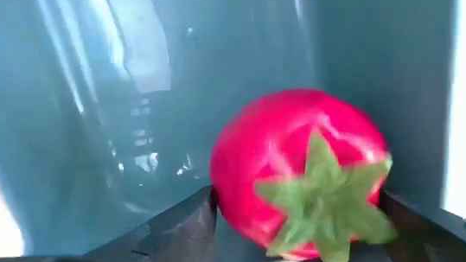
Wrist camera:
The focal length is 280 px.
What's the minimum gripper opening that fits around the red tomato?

58 millimetres.

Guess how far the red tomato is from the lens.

91 millimetres.

